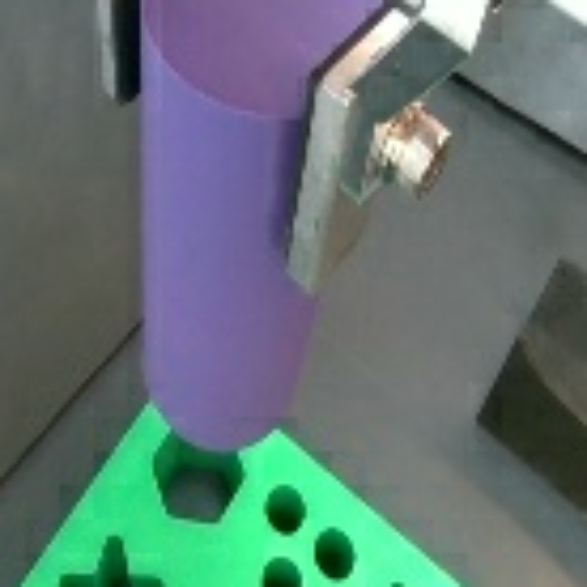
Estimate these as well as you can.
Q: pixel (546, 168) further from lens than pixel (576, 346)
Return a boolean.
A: true
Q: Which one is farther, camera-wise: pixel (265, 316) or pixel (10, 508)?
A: pixel (10, 508)
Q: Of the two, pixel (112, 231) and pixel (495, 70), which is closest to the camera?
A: pixel (112, 231)
